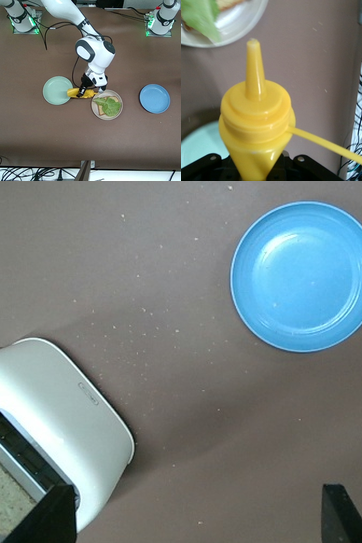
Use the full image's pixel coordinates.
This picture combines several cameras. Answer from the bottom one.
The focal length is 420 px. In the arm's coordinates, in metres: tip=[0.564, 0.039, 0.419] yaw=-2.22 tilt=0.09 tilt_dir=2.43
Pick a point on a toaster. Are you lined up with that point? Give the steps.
Toaster: pixel (40, 405)
Spot straight below the gripper: (220, 324)
Gap right in the image ≈ -0.195 m
Gap up in the image ≈ -0.063 m
Image right, in the arm's axes = (cos(yaw), sin(yaw)) = (cos(-2.22), sin(-2.22)) = (-0.605, -0.797)
Image up, in the arm's axes = (-sin(yaw), cos(yaw)) = (0.797, -0.605)
Move = gap right × image right + gap up × image up = -0.195 × (-0.605, -0.797) + (-0.063) × (0.797, -0.605) = (0.068, 0.194) m
Goal = tip + move = (0.564, 0.039) + (0.068, 0.194) = (0.632, 0.233) m
Distance to move = √(0.068² + 0.194²) = 0.206 m
Lined up (within 0.02 m)? 0.206 ≥ 0.02, so no
